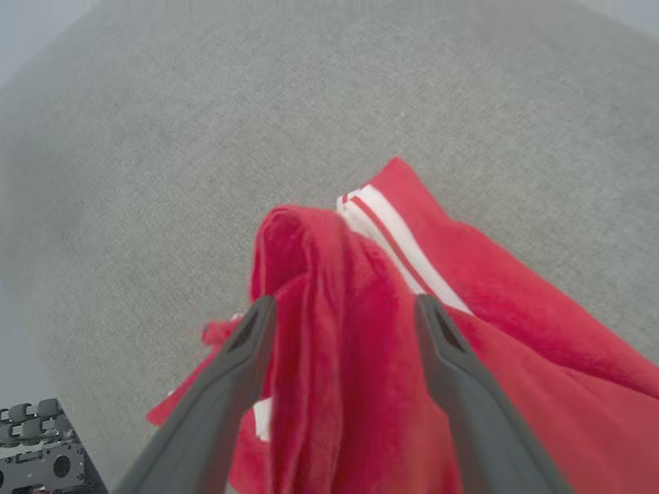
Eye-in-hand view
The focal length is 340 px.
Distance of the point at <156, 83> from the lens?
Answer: approx. 28.6 centimetres
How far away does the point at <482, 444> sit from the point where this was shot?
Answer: approx. 6.3 centimetres
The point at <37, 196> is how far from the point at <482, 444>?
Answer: approx. 36.2 centimetres
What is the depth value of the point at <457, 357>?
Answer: approx. 8.1 centimetres
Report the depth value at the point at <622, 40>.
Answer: approx. 22.7 centimetres
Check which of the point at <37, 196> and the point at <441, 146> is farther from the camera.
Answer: the point at <37, 196>
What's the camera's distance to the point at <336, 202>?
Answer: approx. 20.5 centimetres
